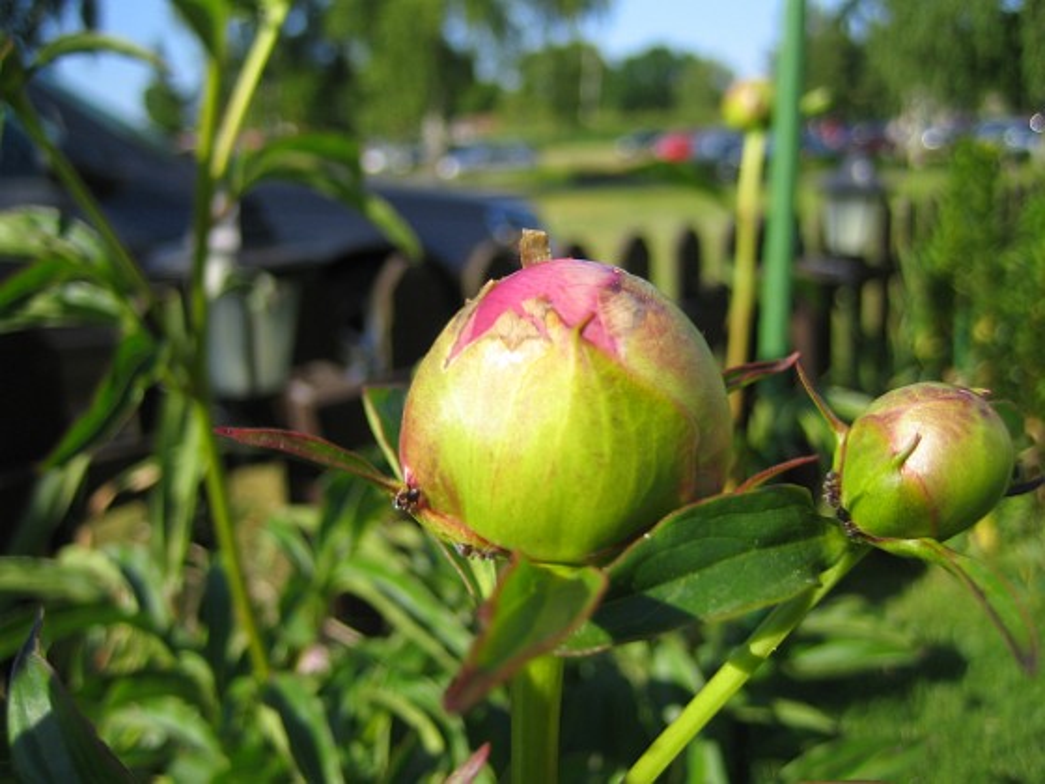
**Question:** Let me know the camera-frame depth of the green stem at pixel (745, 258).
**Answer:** around 77.2 centimetres

